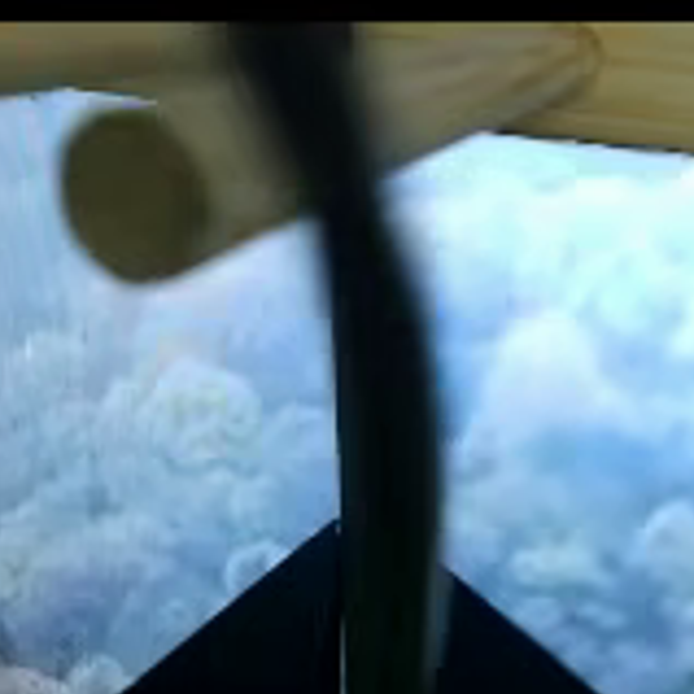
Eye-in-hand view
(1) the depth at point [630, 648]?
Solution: Approximately 145 millimetres.
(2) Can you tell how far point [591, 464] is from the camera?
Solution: Approximately 139 millimetres.
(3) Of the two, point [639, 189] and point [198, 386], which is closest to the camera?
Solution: Point [639, 189].
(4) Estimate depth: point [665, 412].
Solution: Approximately 133 millimetres.
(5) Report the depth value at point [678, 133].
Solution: Approximately 122 millimetres.
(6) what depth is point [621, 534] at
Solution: Approximately 140 millimetres.
